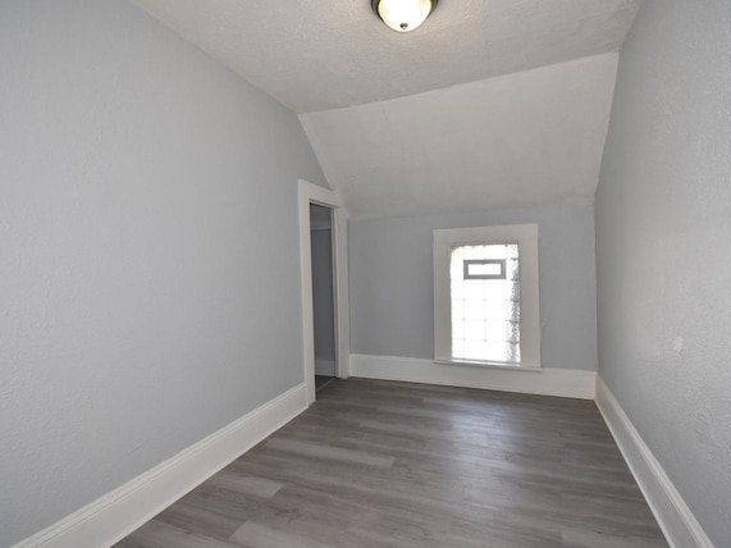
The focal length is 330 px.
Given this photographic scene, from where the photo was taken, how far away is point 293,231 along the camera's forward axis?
2.86 metres

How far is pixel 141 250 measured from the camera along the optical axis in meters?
1.71

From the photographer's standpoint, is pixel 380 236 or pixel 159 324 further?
pixel 380 236

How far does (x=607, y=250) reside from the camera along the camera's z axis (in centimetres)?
252

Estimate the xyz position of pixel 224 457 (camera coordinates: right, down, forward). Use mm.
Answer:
(-901, 1178, 2139)

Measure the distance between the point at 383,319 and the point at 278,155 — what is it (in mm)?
2024

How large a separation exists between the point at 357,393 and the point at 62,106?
2.94 metres

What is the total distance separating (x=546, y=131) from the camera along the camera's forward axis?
8.48ft

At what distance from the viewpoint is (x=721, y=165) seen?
1.05 meters

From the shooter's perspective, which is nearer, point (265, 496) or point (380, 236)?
point (265, 496)

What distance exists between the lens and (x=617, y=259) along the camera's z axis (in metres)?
2.22

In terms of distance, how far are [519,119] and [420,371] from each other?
2.54 m

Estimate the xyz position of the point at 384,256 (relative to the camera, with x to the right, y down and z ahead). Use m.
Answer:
(0.22, -0.19, 3.72)

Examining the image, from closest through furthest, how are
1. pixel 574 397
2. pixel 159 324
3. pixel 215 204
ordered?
pixel 159 324 < pixel 215 204 < pixel 574 397

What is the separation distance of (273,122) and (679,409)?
298cm

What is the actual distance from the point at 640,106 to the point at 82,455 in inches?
123

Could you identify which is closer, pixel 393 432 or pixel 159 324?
pixel 159 324

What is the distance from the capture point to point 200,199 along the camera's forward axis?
2.03m

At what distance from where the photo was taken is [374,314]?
378 centimetres

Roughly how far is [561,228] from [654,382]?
1.81 meters

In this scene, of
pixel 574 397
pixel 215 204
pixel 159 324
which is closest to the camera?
pixel 159 324

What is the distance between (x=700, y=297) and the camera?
120cm

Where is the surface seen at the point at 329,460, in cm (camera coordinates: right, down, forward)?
(-23, 121, 217)
